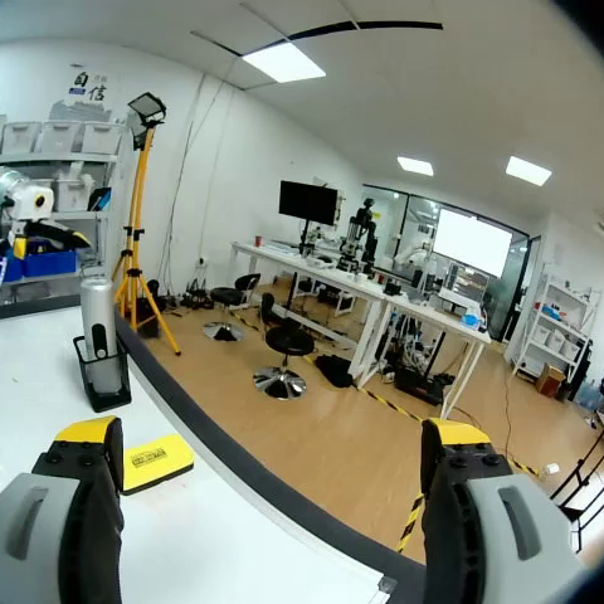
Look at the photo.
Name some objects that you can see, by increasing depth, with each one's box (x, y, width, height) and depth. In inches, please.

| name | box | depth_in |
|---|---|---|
| black wire mesh holder | [73, 336, 59, 77] | 13.2 |
| white storage bin | [82, 122, 41, 33] | 48.9 |
| white storage bin | [55, 180, 37, 33] | 52.6 |
| white projection screen | [433, 209, 79, 68] | 56.8 |
| black stool | [253, 293, 62, 107] | 68.7 |
| yellow tripod | [112, 126, 69, 229] | 74.5 |
| black stool | [203, 273, 57, 68] | 91.2 |
| black monitor | [279, 181, 58, 44] | 92.4 |

